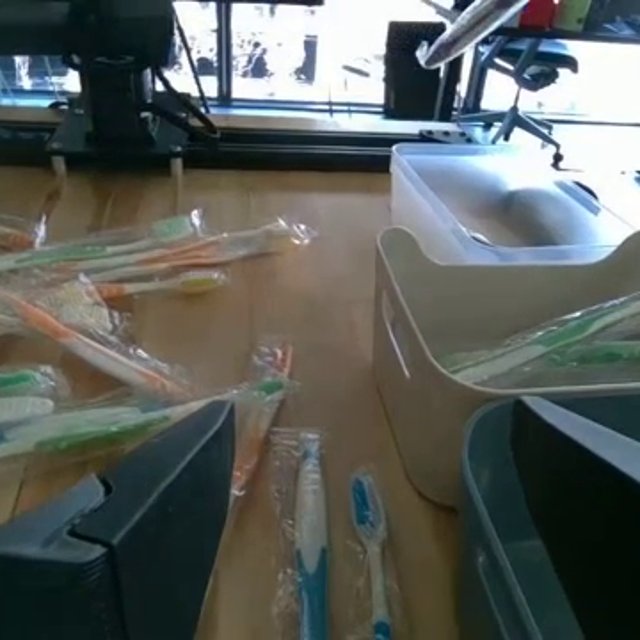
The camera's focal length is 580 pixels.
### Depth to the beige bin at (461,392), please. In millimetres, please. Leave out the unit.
220

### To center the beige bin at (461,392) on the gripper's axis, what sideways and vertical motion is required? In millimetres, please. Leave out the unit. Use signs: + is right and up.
[+39, -47]

